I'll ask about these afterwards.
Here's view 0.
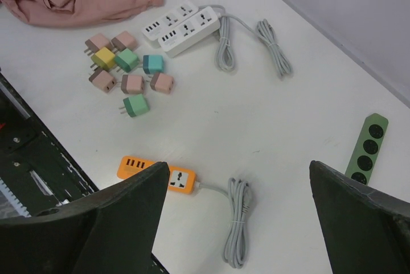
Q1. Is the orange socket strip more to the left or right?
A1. Left.

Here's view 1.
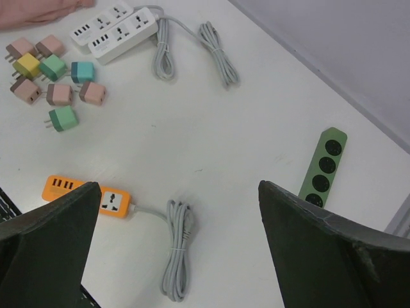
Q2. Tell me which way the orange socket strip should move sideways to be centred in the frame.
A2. Right.

